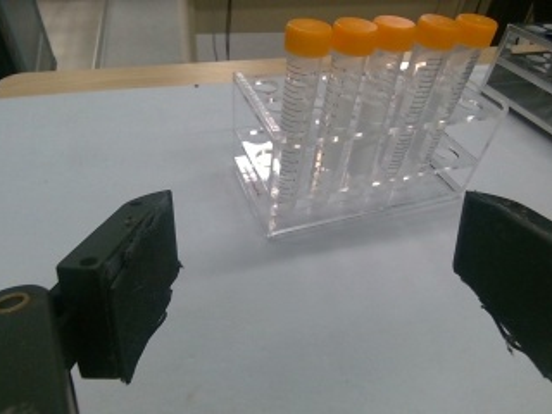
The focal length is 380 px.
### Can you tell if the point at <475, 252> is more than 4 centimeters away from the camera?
Yes

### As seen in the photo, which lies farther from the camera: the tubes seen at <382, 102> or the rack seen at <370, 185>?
rack

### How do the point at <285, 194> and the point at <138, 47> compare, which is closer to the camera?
point at <285, 194>

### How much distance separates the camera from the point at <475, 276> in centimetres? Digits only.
9.0

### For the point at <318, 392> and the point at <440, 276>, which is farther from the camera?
point at <440, 276>

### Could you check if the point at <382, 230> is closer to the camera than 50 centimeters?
Yes

